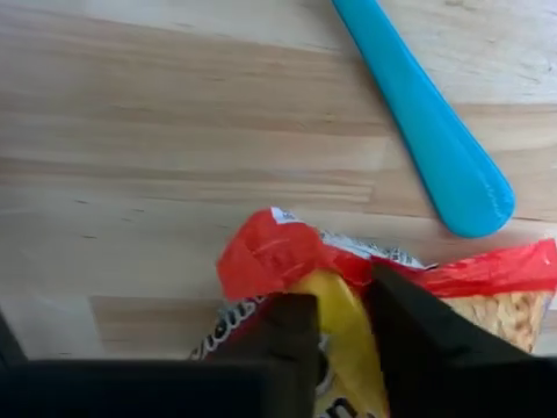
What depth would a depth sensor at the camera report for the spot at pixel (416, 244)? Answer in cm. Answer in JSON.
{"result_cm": 12.4}
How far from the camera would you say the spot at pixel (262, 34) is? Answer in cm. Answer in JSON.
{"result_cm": 8.1}
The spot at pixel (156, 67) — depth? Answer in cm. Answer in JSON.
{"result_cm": 8.6}
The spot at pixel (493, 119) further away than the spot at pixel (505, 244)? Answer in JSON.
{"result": false}
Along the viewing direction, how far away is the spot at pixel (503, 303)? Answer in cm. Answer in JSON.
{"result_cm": 10.4}
